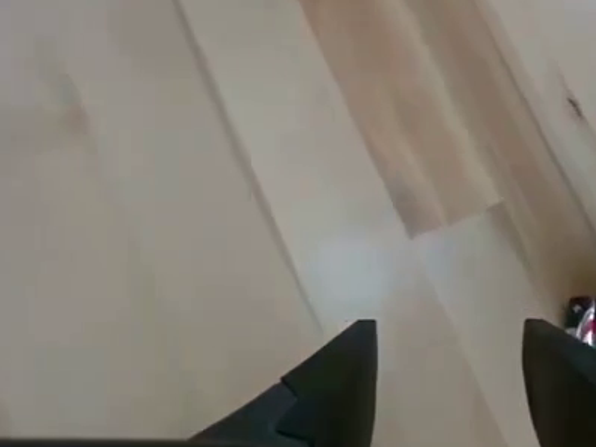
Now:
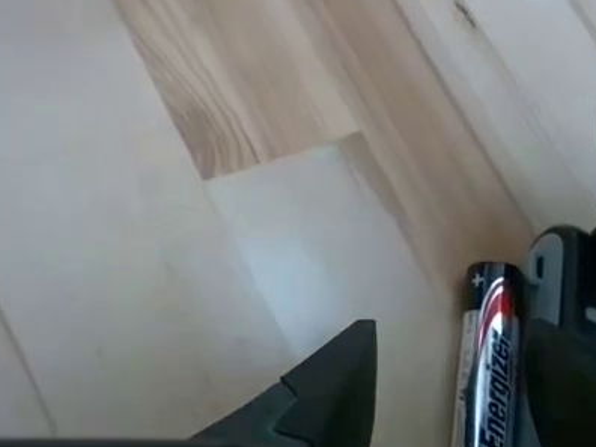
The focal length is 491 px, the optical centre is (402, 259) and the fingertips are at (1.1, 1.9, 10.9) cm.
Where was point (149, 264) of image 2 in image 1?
[384, 293]
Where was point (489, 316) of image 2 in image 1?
[584, 333]
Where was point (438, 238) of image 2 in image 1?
[550, 277]
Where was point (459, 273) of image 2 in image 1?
[564, 302]
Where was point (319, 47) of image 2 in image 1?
[475, 141]
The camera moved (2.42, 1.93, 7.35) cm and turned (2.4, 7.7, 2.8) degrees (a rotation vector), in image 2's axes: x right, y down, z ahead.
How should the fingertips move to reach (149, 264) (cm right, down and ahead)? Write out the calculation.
Same point in image 1: (384, 293)
Lens distortion: small
Without the rotation = (384, 293) rotated by (-2.4, -7.7, -2.8) degrees = (319, 317)
Parallax in x = 319 - 149 = 170 px
Pixels from centre = 319 - 402 = -83 px
Depth = (focal length * move right - pixels from centre * move ahead) / parallax = (491 * 2.42 - (-83) * 7.35) / 170 = (1188.22 - (-610.05)) / 170 = 1798.27 / 170 = 10.6 cm
Right of the camera = (x - centre x) * depth / focal length = (149 - 402) * 10.6 / 491 = -5.5 cm
Down from the camera = (y - centre y) * depth / focal length = (264 - 259) * 10.6 / 491 = 0.1 cm
From the fingertips = (right, down, depth) - fingertips = (-5.5, 0.1, 10.6) - (1.1, 1.9, 10.9) = (-6.6, -1.8, -0.3) cm
Between the fingers? no
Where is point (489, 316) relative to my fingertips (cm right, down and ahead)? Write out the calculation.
Same point in image 1: (584, 333)
Lens distortion: small
Without the rotation = (584, 333) rotated by (-2.4, -7.7, -2.8) degrees = (517, 344)
Parallax in x = 517 - 489 = 28 px
Pixels from centre = 517 - 402 = 115 px
Depth = (focal length * move right - pixels from centre * move ahead) / parallax = (491 * 2.42 - 115 * 7.35) / 28 = (1188.22 - 845.25) / 28 = 342.97 / 28 = 12.2 cm
Right of the camera = (x - centre x) * depth / focal length = (489 - 402) * 12.2 / 491 = 2.2 cm
Down from the camera = (y - centre y) * depth / focal length = (316 - 259) * 12.2 / 491 = 1.4 cm
From the fingertips = (right, down, depth) - fingertips = (2.2, 1.4, 12.2) - (1.1, 1.9, 10.9) = (1.1, -0.5, 1.3) cm
Between the fingers? maybe
